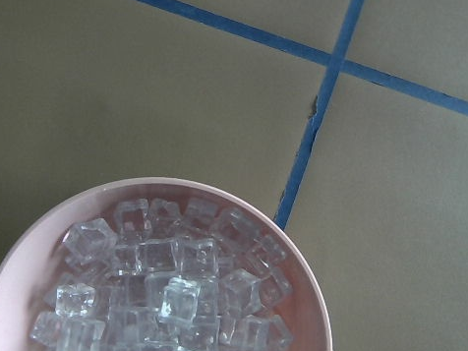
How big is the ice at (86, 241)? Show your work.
Real size ≈ 3.1 cm
Edge pixels: (71, 254), (108, 224)
Size in pixels = √((108 − 71)² + (254 − 224)²) = 48 px
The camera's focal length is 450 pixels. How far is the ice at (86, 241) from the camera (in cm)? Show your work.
Distance = focal length × real size / size in pixels = 450 × 3.1 / 48 = 29.1 cm
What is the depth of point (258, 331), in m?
0.30
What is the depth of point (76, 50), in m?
0.35
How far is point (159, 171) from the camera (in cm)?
35.5
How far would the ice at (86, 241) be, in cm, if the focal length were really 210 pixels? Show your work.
Distance = focal length × real size / size in pixels = 210 × 3.1 / 48 = 13.6 cm
